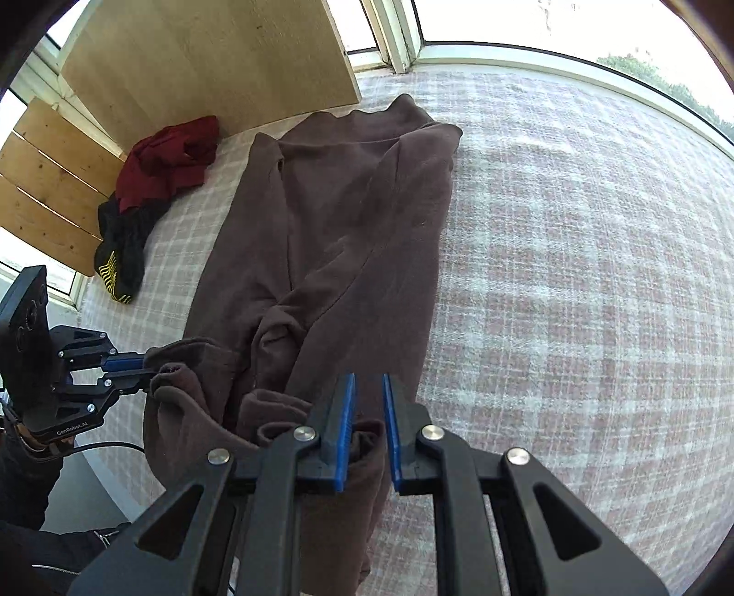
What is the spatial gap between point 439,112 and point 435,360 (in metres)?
0.264

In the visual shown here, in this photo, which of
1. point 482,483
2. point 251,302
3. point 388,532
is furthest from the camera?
point 251,302

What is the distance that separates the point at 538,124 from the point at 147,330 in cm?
53.2

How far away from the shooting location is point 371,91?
0.296 m

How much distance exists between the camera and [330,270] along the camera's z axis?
0.199 m

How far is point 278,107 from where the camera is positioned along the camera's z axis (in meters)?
0.295

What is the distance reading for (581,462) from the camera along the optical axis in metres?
0.126

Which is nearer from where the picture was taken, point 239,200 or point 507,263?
point 507,263

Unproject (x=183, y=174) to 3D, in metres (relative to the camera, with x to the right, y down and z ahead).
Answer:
(-0.270, -0.196, 0.325)

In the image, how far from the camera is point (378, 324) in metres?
0.175

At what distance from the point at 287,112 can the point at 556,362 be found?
1.320ft

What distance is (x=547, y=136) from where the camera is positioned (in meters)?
0.205

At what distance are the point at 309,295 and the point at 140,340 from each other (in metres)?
0.292

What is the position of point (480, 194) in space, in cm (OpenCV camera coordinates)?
(9.6, -9.2, 20.7)

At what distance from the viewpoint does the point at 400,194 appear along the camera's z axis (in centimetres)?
19.1

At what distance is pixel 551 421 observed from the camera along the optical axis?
14.3 cm

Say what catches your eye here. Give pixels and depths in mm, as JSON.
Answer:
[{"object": "checked bed", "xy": [573, 274], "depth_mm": 166}, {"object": "brown garment", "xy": [348, 229], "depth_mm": 218}]

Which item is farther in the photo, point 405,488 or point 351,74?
point 351,74
